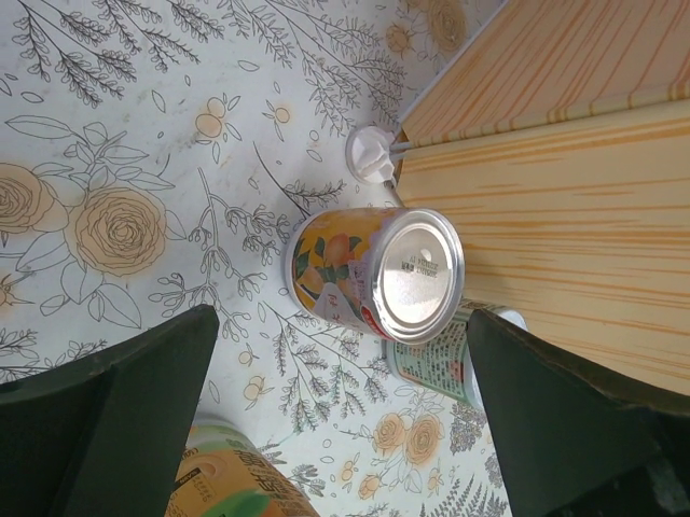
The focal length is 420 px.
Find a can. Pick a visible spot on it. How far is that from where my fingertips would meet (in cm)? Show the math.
Where the fingertips would meet: pixel (337, 316), depth ≈ 14.9 cm
Can: pixel (380, 271), depth ≈ 18.2 cm
Ahead = object depth - fingertip depth = 18.2 - 14.9 = 3.3 cm
Right of the fingertips ≈ 1.8 cm
Down from the fingertips ≈ -1.5 cm
Distance = √(ahead² + right² + down²) = √(3.3² + 1.8² + (-1.5)²) = 4.0 cm
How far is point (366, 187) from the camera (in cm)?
26.7
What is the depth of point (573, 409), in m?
0.079
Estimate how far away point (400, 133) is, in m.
0.262
